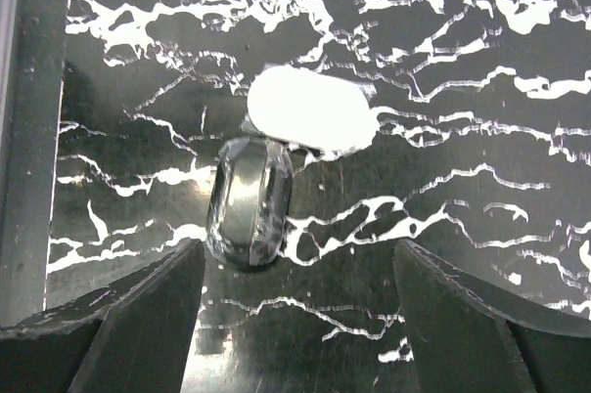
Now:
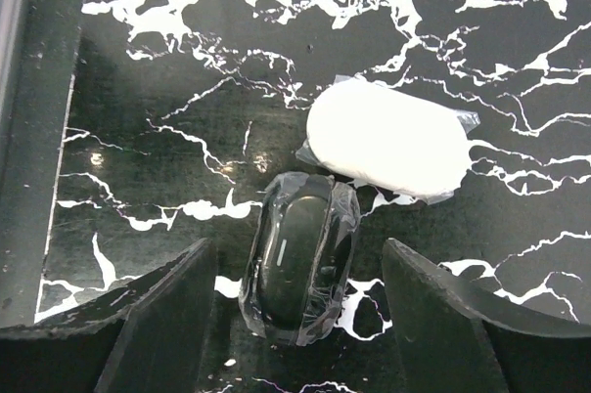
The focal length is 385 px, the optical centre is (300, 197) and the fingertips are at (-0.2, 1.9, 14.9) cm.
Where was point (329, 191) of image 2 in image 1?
[265, 149]
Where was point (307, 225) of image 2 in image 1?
[250, 174]
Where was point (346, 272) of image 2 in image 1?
[284, 209]
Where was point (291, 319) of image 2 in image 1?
[243, 242]
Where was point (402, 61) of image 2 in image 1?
[320, 53]
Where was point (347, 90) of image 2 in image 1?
[275, 75]
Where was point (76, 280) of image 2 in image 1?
[77, 237]
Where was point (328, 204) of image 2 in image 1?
[265, 158]
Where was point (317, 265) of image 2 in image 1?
[260, 203]
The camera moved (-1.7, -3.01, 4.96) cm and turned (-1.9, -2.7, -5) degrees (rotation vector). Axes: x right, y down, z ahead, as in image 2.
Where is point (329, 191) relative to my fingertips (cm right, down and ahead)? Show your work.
Match in image 1: (265, 149)
Lens distortion: small
Corrected for the turn = (265, 149) rotated by (1.9, 2.7, 5) degrees = (288, 134)
Shift in y = 134 - 191 = -57 px
Pixels from centre = 134 - 197 = -63 px
Depth = (focal length * move down - pixels from centre * move ahead) / shift = (385 * (-3.01) - (-63) * 4.96) / (-57) = (-1158.85 - (-312.48)) / (-57) = -846.37 / (-57) = 14.8 cm
Right of the camera = (x - centre x) * depth / focal length = (329 - 300) * 14.8 / 385 = 1.1 cm
Down from the camera = (y - centre y) * depth / focal length = (191 - 197) * 14.8 / 385 = -0.2 cm
From the fingertips = (right, down, depth) - fingertips = (1.1, -0.2, 14.8) - (-0.2, 1.9, 14.9) = (1.3, -2.1, -0.1) cm
Is that point where the fingertips would close? no
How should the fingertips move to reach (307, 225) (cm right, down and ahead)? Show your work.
Match in image 1: (250, 174)
Lens distortion: small
Corrected for the turn = (250, 174) rotated by (1.9, 2.7, 5) degrees = (271, 158)
Shift in y = 158 - 225 = -67 px
Pixels from centre = 158 - 197 = -39 px
Depth = (focal length * move down - pixels from centre * move ahead) / shift = (385 * (-3.01) - (-39) * 4.96) / (-67) = (-1158.85 - (-193.44)) / (-67) = -965.41 / (-67) = 14.4 cm
Right of the camera = (x - centre x) * depth / focal length = (307 - 300) * 14.4 / 385 = 0.3 cm
Down from the camera = (y - centre y) * depth / focal length = (225 - 197) * 14.4 / 385 = 1.0 cm
From the fingertips = (right, down, depth) - fingertips = (0.3, 1.0, 14.4) - (-0.2, 1.9, 14.9) = (0.5, -0.9, -0.5) cm
Is that point where the fingertips would close? yes
